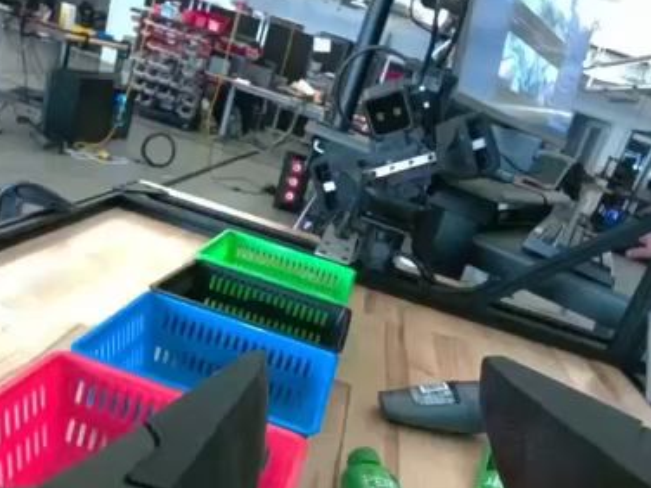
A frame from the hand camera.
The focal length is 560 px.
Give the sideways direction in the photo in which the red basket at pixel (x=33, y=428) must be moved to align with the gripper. right
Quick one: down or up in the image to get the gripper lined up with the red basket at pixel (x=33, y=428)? down
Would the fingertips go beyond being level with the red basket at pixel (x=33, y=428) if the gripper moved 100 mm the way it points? no
